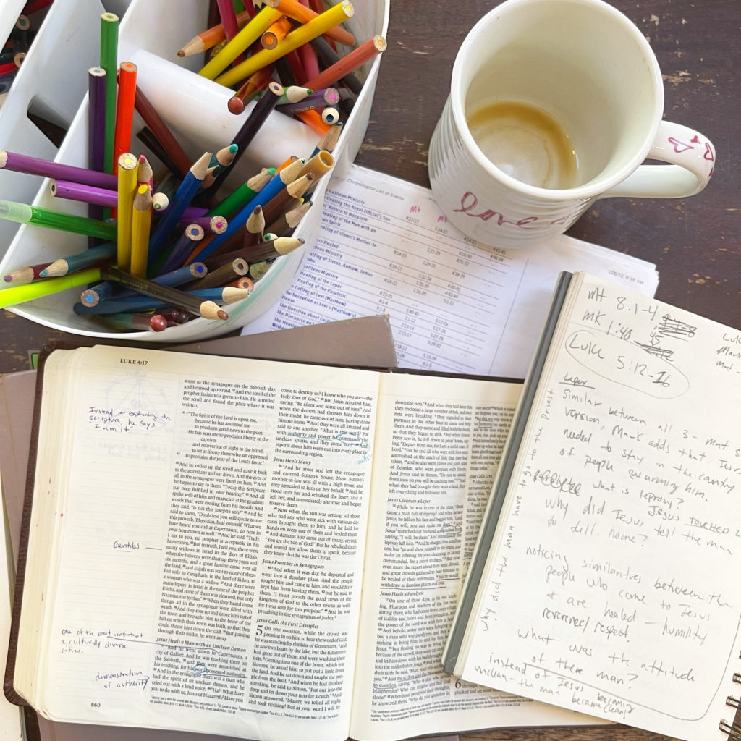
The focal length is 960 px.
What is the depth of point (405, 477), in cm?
49.4
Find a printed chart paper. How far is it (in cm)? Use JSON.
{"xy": [435, 278], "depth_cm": 52.1}
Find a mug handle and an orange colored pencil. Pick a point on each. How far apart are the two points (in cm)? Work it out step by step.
Mug handle: at (674, 174), depth ≈ 45.7 cm
Orange colored pencil: at (124, 111), depth ≈ 40.0 cm
Difference across the image ≈ 24.7 cm
Depth difference = 45.7 - 40.0 = 5.7 cm
Distance = √(difference across the image² + depth difference²) = √(24.7² + 5.7²) = 25.3 cm
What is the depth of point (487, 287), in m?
0.522
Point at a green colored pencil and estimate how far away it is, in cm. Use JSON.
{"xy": [111, 76], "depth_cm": 38.9}
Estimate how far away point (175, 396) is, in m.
0.487
